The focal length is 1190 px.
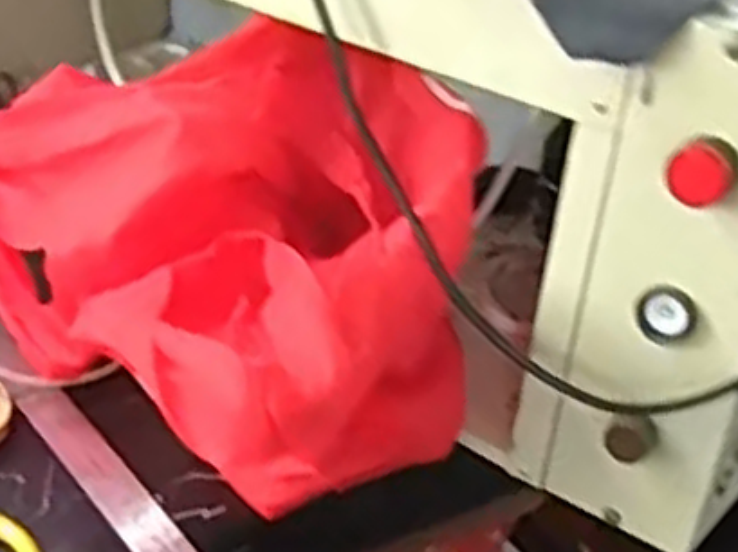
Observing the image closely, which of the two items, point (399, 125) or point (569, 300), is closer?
point (569, 300)

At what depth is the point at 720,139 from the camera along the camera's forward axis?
50.3 centimetres

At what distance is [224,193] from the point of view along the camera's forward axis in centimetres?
63.5

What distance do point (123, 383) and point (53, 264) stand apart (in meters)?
0.092

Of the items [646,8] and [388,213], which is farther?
[388,213]

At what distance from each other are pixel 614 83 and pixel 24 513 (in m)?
0.354

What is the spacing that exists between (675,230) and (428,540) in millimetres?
265

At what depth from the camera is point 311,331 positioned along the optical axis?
1.756 ft

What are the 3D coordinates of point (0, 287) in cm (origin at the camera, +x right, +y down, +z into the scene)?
(-20.5, 0.7, 67.6)

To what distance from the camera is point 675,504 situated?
1.954ft

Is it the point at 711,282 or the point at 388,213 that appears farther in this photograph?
the point at 388,213

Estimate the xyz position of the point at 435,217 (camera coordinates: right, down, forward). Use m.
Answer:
(0.034, -0.030, 0.612)

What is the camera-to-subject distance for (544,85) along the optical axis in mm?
551

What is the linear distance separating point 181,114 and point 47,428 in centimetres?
18.6

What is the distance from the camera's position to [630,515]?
2.021 ft

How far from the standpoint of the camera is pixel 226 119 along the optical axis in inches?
24.94

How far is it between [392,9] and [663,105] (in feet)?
0.461

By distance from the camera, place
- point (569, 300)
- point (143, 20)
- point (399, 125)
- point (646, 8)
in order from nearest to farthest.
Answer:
1. point (646, 8)
2. point (569, 300)
3. point (399, 125)
4. point (143, 20)

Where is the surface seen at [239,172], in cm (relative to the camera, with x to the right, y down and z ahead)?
(-6.8, -5.5, 63.6)

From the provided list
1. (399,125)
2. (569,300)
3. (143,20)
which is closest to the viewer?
(569,300)

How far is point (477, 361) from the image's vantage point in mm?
718

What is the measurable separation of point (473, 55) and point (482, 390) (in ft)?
0.763

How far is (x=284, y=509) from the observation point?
1.984ft
